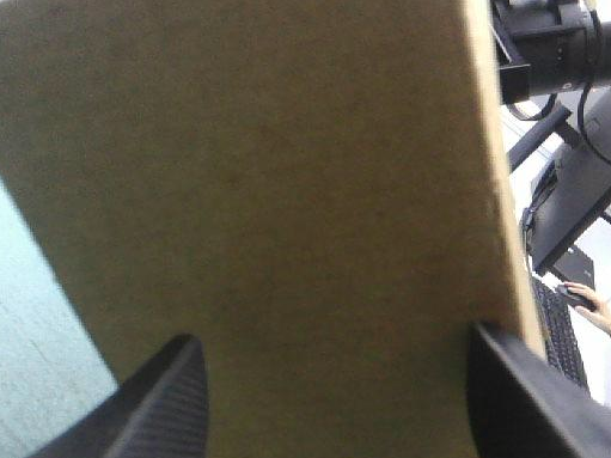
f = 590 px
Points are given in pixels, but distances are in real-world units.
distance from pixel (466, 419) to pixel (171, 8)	10.1 cm.
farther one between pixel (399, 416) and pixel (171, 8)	Pixel (399, 416).
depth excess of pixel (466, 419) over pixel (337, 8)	3.1 cm.
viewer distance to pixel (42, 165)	11.9 cm.
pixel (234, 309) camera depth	12.5 cm.
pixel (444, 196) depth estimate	10.8 cm.
